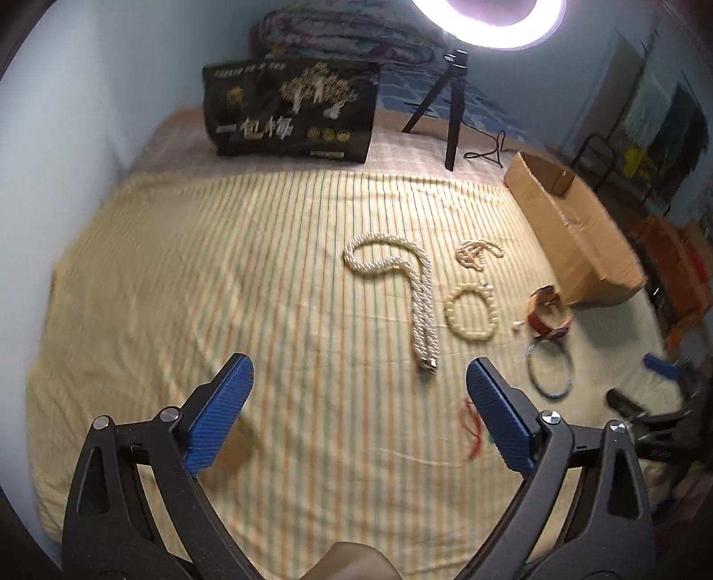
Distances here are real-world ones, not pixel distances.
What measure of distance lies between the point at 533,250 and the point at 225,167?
0.436 metres

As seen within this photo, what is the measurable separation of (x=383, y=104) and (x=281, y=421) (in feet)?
2.227

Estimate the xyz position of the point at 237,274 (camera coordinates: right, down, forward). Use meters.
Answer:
(-0.110, -0.007, 0.237)

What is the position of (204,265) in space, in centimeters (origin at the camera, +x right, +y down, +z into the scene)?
(-14.6, -1.6, 23.5)

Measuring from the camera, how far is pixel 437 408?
0.194 metres

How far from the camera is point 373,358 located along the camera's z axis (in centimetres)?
21.2

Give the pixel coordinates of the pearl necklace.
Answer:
(421, 304)

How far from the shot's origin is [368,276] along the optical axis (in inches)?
10.04

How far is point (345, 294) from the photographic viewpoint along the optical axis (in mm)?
241

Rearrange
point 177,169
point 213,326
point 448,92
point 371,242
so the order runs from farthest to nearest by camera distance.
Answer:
point 448,92 → point 177,169 → point 371,242 → point 213,326

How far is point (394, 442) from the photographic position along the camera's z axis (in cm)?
17.7

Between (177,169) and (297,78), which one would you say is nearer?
(297,78)

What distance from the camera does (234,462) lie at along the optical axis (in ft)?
0.497

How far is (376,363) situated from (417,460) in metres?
0.084

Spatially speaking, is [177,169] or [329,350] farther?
[177,169]

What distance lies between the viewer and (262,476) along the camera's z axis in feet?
0.494

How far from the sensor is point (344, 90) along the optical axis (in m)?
0.285

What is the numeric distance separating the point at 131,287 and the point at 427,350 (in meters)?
0.290
